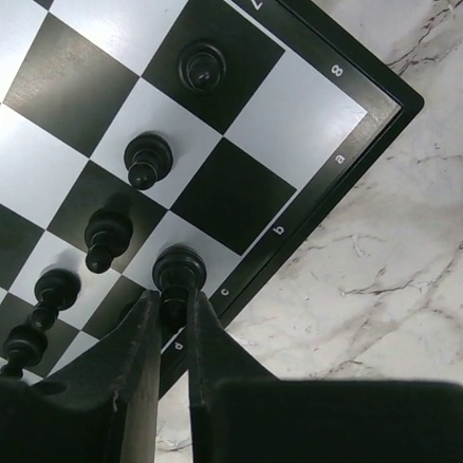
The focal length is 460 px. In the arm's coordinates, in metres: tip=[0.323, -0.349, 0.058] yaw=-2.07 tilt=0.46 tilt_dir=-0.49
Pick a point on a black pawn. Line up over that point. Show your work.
Black pawn: pixel (108, 232)
Spot straight below the gripper: (177, 277)
Error right in the picture ≈ -0.022 m
Error up in the picture ≈ 0.018 m
Picture right, in the arm's axes = (cos(yaw), sin(yaw)) = (cos(-2.07), sin(-2.07)) = (-0.479, -0.878)
Picture up, in the arm's axes = (-sin(yaw), cos(yaw)) = (0.878, -0.479)
Move = error right * picture right + error up * picture up = -0.022 * (-0.479, -0.878) + 0.018 * (0.878, -0.479) = (0.026, 0.011) m
Target = tip + move = (0.323, -0.349) + (0.026, 0.011) = (0.349, -0.338) m
Distance to move = sqrt(0.026^2 + 0.011^2) = 0.028 m
Lined up already (within 0.02 m)? 0.028 >= 0.02, so no
